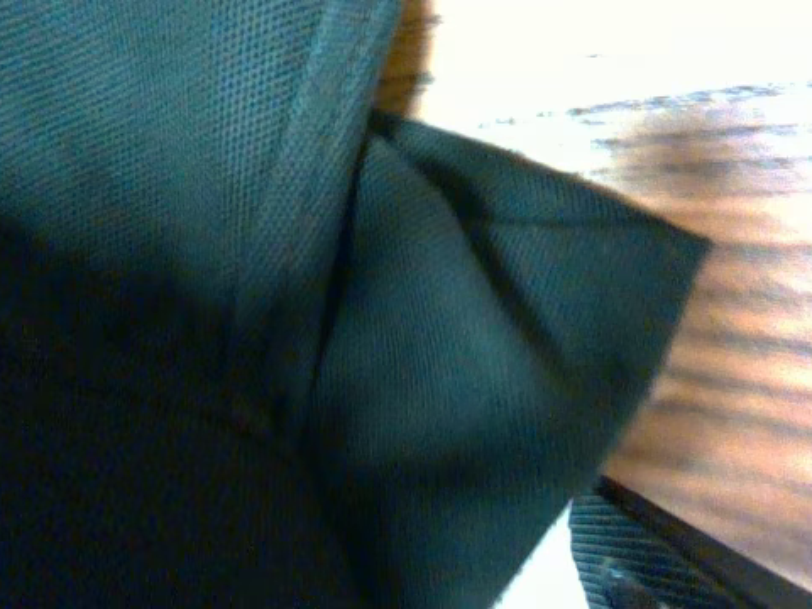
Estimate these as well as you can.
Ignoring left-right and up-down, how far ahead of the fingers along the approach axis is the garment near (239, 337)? ~21 millimetres.
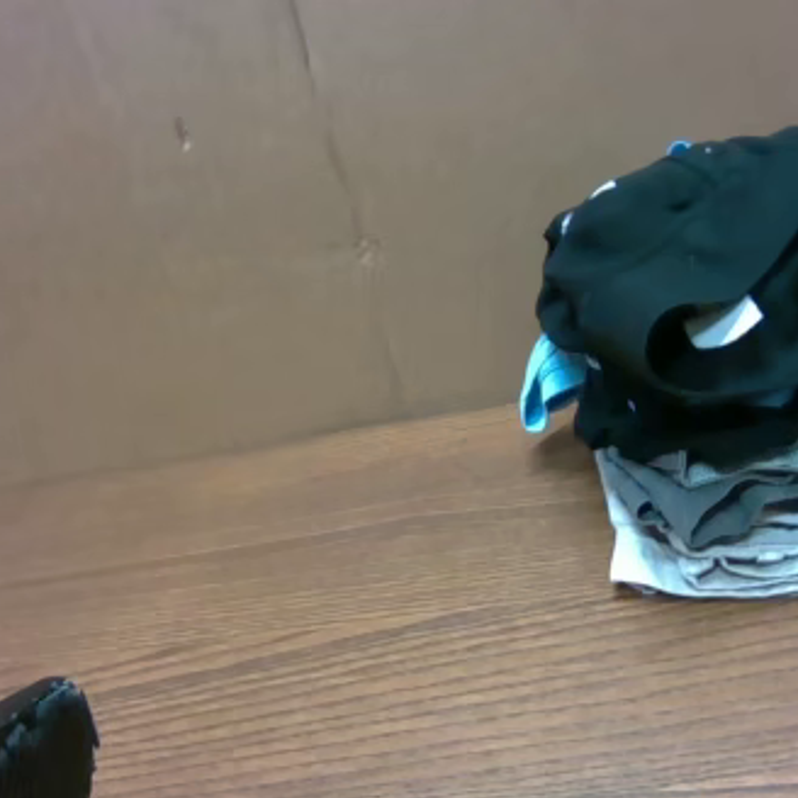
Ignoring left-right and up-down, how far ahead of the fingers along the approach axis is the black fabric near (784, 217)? ~293 millimetres.
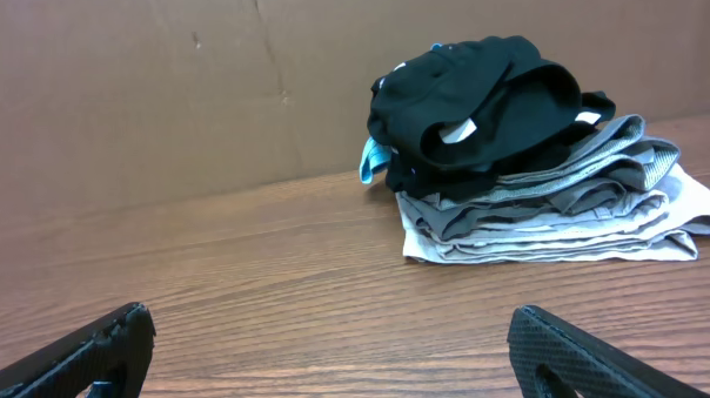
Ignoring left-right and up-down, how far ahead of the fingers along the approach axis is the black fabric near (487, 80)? ~293 millimetres.
